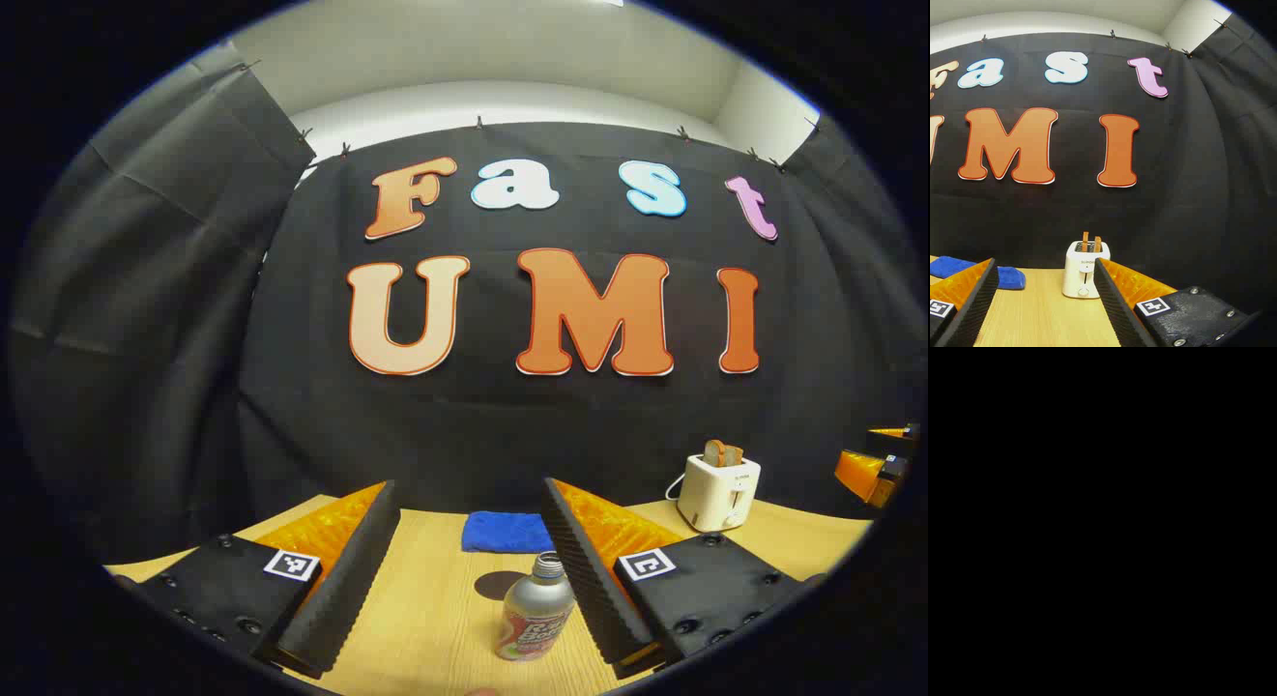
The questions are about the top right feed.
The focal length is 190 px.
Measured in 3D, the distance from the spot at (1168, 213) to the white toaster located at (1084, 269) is 410 mm.
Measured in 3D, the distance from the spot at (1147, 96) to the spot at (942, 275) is 1068 mm.
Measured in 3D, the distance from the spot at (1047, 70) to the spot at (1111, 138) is 465 mm.
